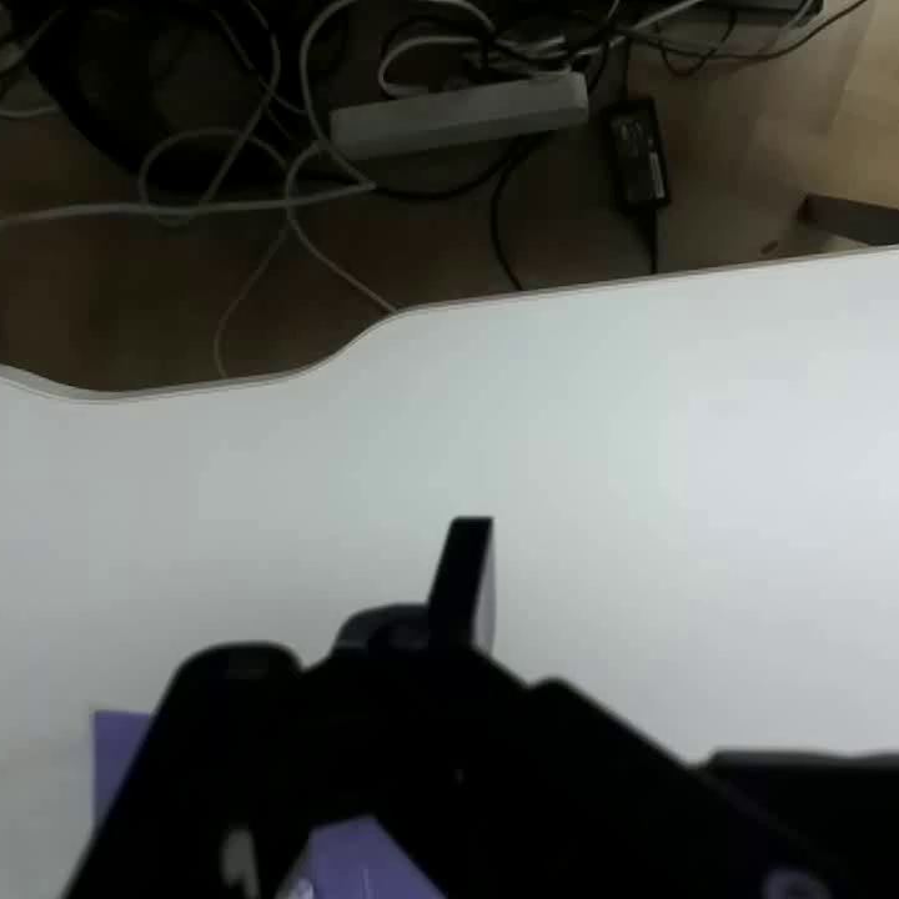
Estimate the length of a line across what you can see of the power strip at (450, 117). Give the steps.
Physical size ≈ 36.1 cm
Opposite edges: (331, 137), (587, 96)
Apparent size = √((587 - 331)² + (137 - 96)²) = 259 px
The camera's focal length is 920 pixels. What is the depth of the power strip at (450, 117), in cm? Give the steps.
Depth = focal length × physical size / apparent size = 920 × 36.1 / 259 = 128.2 cm
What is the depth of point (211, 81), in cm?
132.8
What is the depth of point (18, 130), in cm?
135.4
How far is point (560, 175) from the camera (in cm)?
138.0
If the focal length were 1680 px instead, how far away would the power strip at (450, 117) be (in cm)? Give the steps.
Depth = focal length × physical size / apparent size = 1680 × 36.1 / 259 = 234.2 cm
